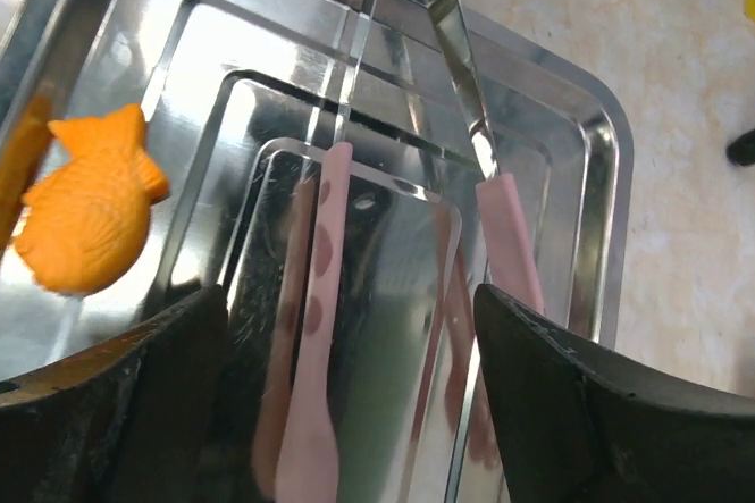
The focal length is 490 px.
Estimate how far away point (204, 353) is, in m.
0.135
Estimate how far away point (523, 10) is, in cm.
24.7
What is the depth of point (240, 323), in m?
0.173
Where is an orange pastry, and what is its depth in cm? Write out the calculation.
Pixel: (81, 242)
Endpoints: (61, 291), (127, 105)
Apparent size = √((127 - 61)² + (291 - 105)²) = 197 px
Physical size ≈ 6.3 cm
Distance = focal length · physical size / apparent size = 490 · 6.3 / 197 = 15.7 cm
